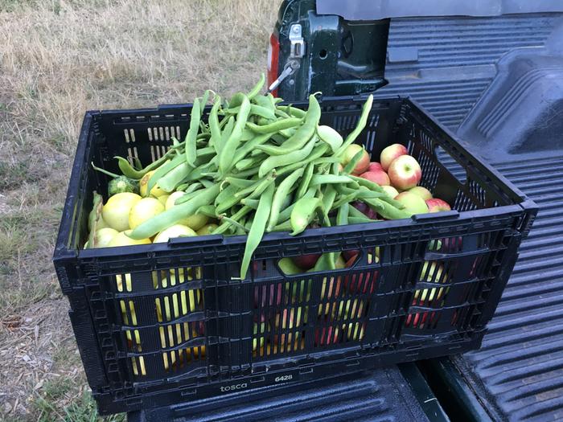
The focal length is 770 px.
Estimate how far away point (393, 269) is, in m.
0.968
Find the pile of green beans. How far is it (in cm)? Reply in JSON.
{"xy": [261, 172], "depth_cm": 95.7}
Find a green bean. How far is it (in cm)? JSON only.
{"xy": [256, 228], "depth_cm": 88.9}
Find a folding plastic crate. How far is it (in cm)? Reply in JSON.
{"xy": [275, 310], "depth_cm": 96.3}
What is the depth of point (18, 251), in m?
1.737
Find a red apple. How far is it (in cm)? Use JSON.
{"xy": [404, 173], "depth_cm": 122.5}
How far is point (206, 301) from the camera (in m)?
0.926
